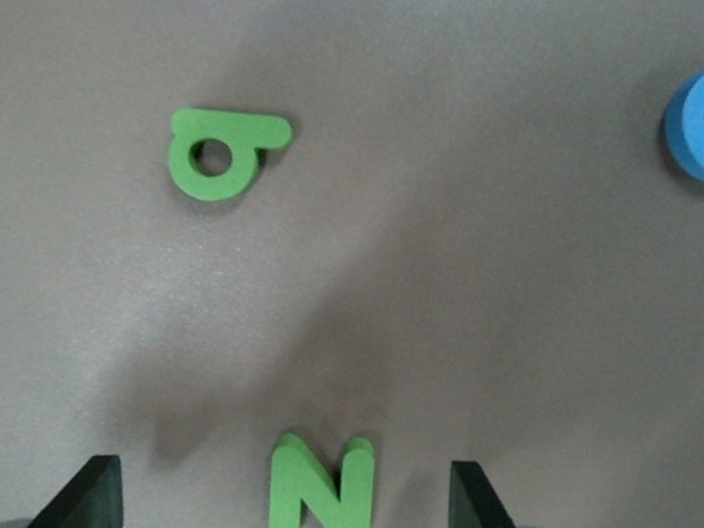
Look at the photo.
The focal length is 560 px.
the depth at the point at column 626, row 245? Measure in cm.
16.4 cm
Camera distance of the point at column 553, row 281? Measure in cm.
16.4 cm
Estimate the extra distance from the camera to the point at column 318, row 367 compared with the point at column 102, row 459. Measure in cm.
2.3 cm
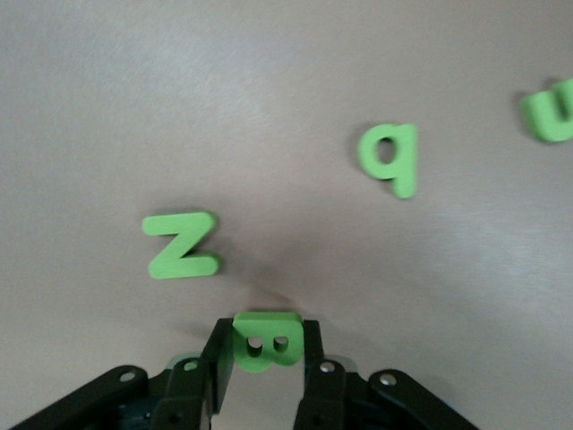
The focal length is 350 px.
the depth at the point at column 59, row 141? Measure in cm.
15.5 cm
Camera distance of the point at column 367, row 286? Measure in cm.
16.8 cm
